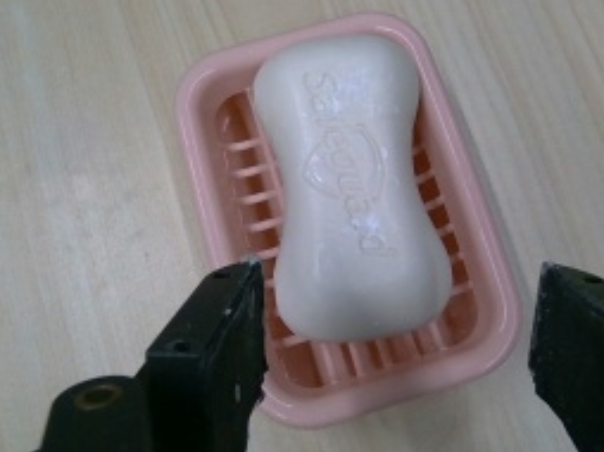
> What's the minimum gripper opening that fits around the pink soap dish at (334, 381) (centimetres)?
8.2 cm
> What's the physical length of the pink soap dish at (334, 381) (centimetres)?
11.5 cm
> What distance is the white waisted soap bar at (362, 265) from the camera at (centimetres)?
13.4 cm
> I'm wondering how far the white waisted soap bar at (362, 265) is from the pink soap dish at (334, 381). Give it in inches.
1.6 in
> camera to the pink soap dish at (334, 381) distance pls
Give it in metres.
0.152 m
